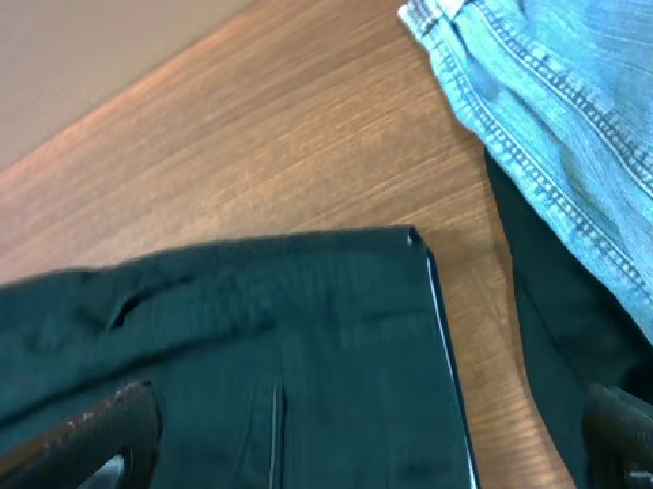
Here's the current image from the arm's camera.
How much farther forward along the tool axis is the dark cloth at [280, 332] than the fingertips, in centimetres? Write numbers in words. Fourteen centimetres
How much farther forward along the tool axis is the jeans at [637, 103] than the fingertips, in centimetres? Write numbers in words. Twelve centimetres
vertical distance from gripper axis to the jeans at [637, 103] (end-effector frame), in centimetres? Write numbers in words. Up five centimetres
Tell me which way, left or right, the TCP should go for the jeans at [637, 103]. Right
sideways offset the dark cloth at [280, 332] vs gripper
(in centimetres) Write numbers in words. Left six centimetres
